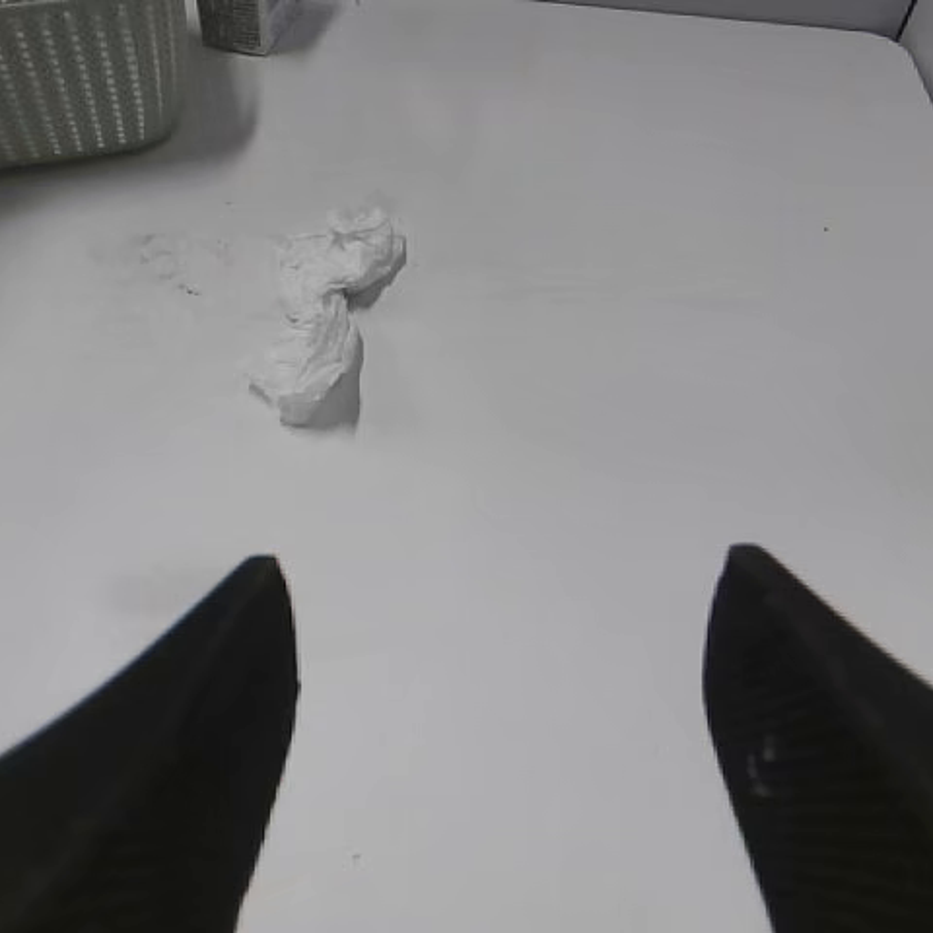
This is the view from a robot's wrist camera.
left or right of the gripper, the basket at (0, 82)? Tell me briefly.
Left, judging by the image.

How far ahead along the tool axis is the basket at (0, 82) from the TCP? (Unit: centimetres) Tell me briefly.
Roughly 37.7 centimeters ahead of the tips.

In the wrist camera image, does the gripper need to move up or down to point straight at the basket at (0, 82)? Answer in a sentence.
Camera frame says up.

